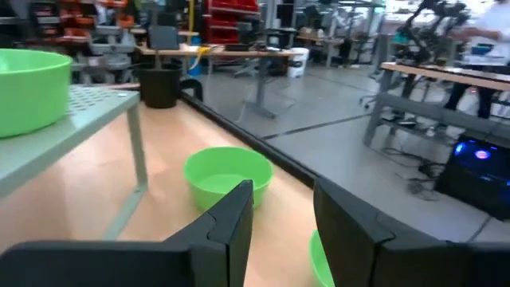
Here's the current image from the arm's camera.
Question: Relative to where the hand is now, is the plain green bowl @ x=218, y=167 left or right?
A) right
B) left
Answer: B)

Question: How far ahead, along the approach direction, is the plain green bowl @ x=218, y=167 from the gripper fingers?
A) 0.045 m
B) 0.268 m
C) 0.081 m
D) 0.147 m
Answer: B)

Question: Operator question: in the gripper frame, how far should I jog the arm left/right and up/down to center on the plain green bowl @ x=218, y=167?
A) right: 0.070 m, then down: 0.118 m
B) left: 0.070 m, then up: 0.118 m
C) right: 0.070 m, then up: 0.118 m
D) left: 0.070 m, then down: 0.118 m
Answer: D)

